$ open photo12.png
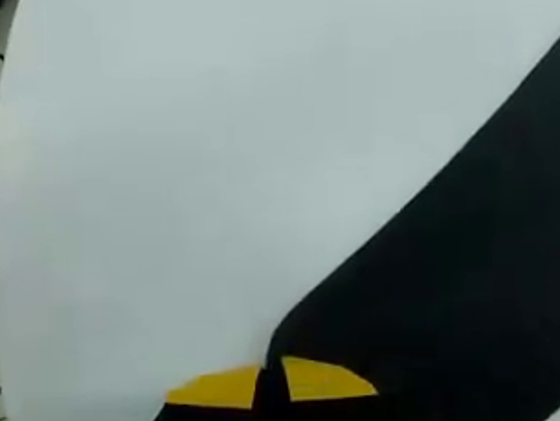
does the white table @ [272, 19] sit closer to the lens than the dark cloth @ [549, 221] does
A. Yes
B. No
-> B
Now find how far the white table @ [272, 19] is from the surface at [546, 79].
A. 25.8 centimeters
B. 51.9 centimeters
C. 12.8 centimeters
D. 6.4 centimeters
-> C
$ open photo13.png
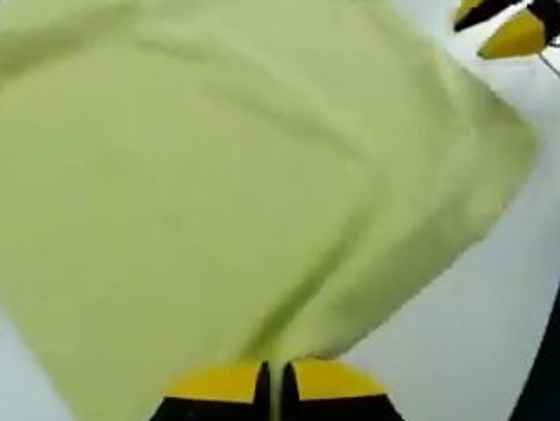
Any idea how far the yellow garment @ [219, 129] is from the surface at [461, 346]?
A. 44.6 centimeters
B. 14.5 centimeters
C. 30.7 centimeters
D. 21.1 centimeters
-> B
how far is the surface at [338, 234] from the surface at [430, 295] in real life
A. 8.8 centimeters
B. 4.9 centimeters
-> B
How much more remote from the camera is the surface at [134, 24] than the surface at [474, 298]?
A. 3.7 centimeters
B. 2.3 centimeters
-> A
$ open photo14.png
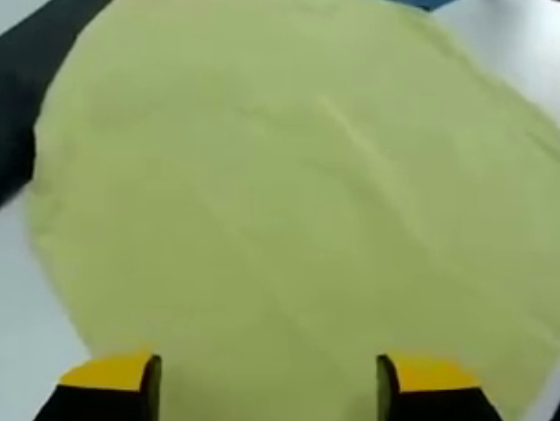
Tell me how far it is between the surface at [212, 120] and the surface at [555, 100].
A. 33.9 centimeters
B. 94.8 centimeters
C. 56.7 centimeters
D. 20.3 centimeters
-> A
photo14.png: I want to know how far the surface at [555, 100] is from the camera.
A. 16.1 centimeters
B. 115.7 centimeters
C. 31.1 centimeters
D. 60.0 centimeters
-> C
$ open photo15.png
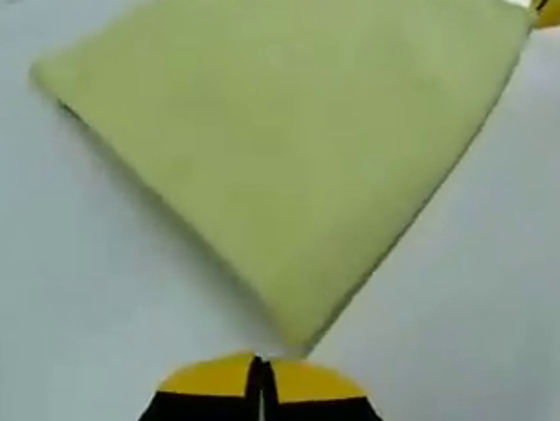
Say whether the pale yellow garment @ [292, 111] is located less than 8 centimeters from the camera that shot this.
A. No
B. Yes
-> A
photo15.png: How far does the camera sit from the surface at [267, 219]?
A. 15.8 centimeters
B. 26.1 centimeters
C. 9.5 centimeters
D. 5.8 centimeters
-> A
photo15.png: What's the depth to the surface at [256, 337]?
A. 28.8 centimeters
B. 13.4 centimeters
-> B
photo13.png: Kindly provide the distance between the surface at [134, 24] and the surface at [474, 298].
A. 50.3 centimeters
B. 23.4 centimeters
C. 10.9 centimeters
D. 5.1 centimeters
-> B
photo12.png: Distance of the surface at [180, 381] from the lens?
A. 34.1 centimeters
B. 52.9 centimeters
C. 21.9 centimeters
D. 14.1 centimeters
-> D
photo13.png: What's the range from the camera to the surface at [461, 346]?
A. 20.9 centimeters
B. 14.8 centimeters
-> B
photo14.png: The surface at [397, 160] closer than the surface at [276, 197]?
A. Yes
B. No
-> B
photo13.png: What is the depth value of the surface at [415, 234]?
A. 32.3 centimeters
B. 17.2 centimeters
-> B
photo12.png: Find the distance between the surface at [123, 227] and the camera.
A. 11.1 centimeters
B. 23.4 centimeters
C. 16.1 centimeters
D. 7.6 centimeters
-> C
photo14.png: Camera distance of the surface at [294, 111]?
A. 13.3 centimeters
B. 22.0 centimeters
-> B
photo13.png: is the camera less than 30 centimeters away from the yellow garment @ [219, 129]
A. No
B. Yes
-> B
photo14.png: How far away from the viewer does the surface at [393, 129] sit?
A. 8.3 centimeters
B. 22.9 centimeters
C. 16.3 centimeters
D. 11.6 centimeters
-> B
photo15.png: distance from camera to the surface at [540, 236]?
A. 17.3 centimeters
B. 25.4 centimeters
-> A
